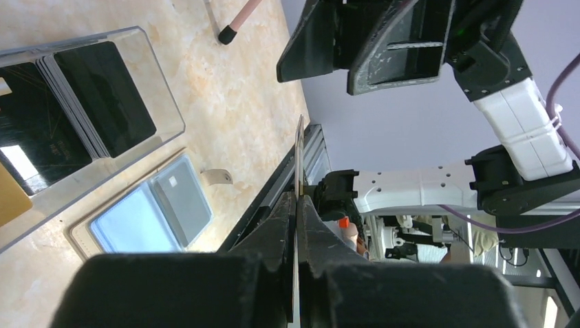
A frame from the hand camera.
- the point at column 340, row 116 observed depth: 830 mm
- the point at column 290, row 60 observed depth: 197 mm
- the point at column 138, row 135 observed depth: 272 mm
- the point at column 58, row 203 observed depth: 235 mm
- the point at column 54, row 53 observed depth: 215 mm
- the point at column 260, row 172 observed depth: 533 mm
